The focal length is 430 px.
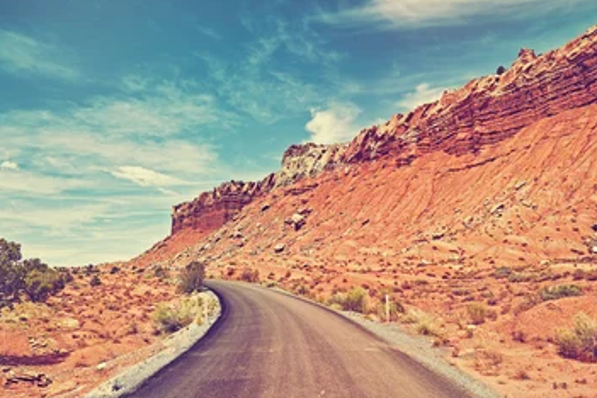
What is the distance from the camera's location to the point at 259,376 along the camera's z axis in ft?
29.5

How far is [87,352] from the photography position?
15.7 meters

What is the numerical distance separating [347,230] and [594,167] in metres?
36.6

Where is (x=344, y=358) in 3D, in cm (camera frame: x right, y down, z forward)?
(117, 413, 1093)

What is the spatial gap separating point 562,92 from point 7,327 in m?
72.9

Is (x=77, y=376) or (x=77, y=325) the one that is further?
(x=77, y=325)

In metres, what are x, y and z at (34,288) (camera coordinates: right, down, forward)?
(-15.92, 5.44, 25.25)

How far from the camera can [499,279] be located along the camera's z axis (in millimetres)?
32805

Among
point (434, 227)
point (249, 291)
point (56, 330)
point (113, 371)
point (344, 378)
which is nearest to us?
point (344, 378)

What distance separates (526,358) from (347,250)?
53.2 m

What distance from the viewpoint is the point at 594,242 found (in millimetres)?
41823

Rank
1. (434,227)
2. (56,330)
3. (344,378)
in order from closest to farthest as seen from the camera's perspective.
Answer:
(344,378), (56,330), (434,227)

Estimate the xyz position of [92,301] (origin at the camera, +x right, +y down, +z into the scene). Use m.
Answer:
(-13.30, 6.70, 27.08)

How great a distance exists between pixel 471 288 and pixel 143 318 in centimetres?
2089

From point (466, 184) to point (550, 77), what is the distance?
19519 mm

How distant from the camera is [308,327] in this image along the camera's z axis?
1627cm

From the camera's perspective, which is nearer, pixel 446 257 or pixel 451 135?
pixel 446 257

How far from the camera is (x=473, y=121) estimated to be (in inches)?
2975

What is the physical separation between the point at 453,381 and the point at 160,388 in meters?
6.03

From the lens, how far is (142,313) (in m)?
24.2

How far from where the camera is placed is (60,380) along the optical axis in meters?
12.2

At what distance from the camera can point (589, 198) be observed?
1941 inches

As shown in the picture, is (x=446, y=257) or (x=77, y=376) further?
(x=446, y=257)
